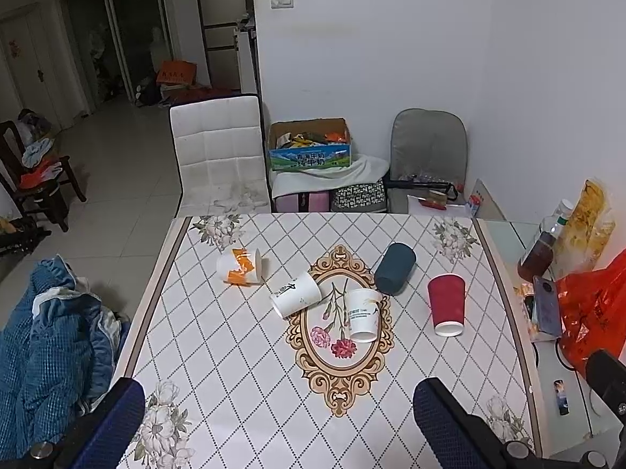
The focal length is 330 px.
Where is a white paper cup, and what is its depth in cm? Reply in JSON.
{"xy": [302, 292], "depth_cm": 63.8}
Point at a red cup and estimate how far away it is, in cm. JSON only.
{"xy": [446, 290], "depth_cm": 60.4}
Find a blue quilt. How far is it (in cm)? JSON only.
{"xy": [40, 372], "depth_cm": 82.9}
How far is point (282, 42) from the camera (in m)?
1.10
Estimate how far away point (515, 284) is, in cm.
68.7
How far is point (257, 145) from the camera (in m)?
1.35
